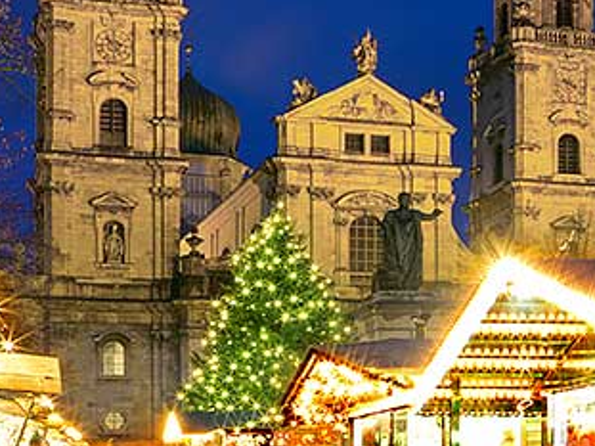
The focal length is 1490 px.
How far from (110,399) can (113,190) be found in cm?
858

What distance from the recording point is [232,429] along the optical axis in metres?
36.7

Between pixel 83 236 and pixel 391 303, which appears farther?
pixel 83 236

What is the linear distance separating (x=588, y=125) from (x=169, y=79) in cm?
1924

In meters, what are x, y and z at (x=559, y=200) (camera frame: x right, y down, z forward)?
(11.82, -1.03, 66.94)

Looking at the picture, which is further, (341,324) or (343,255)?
(343,255)

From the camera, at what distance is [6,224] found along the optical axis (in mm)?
26904

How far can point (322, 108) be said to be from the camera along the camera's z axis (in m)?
62.7

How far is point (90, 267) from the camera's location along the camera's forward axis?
62.0 metres

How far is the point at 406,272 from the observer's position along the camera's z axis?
5005cm

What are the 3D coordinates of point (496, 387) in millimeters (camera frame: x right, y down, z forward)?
(2260, 1869, 16935)

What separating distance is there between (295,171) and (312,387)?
127 feet

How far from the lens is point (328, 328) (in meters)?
51.2

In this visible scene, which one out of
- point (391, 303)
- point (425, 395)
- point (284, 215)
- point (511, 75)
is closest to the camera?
point (425, 395)

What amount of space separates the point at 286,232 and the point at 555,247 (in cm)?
1842

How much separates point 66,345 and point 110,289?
287cm

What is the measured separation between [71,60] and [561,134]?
2213 cm

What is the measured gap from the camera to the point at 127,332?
6209cm

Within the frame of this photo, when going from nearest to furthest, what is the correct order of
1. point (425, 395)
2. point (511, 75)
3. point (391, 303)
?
point (425, 395)
point (391, 303)
point (511, 75)

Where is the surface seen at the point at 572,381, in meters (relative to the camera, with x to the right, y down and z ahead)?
(2.80, 1.61, 15.10)

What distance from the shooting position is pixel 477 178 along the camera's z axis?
73.4 metres

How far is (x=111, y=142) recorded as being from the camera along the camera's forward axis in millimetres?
62518

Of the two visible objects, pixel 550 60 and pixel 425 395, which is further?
pixel 550 60
